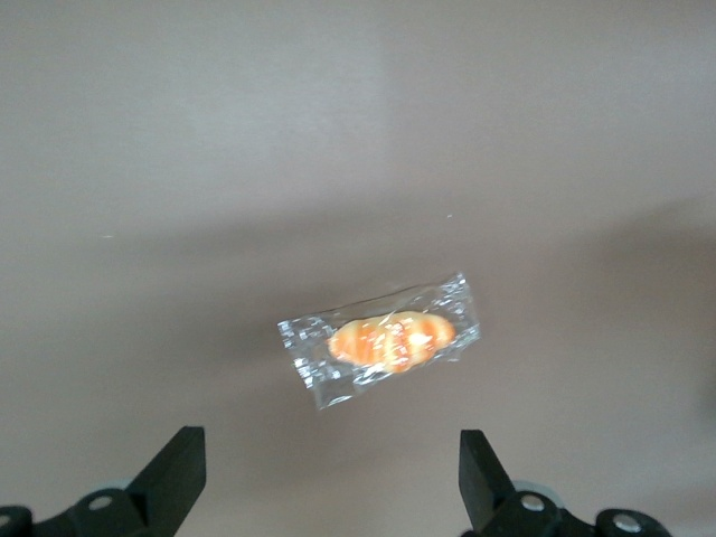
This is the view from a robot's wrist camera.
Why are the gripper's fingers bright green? They aren't green; they're black
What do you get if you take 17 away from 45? 28
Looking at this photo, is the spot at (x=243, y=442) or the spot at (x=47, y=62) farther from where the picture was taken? The spot at (x=243, y=442).
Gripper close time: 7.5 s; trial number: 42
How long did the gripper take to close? The gripper took 7.5 s to close.
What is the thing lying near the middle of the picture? A croissant-shaped item in clear wrapping
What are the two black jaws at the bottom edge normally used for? Gripping and picking up objects
